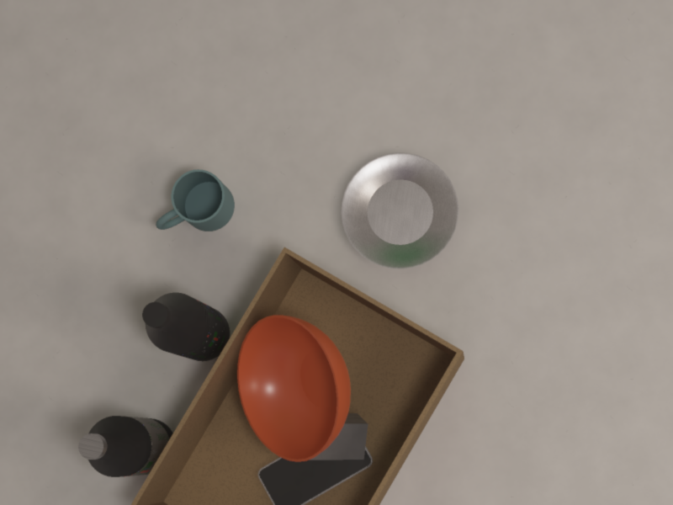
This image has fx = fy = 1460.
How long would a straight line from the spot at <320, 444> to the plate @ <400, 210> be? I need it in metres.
about 0.36 m

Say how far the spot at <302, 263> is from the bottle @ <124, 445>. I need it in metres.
about 0.32 m

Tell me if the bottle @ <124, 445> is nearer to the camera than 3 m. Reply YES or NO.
YES

